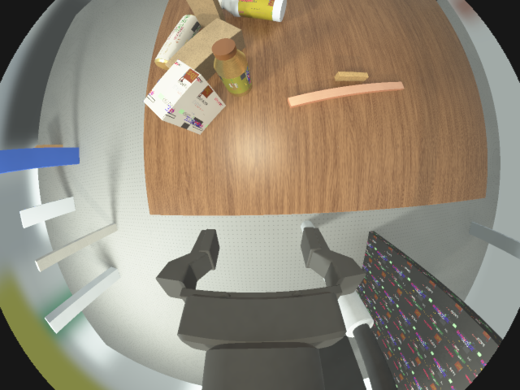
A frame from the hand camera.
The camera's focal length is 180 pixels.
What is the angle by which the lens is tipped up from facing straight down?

about 10 degrees

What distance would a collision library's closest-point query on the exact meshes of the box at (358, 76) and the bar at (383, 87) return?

about 1.0 centimeters

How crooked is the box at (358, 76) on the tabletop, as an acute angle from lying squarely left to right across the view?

about 11 degrees

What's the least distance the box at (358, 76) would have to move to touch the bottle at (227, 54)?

about 16.1 centimeters

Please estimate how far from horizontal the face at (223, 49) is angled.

about 0 degrees

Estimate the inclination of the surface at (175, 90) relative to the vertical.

about 90 degrees

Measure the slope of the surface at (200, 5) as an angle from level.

about 90 degrees

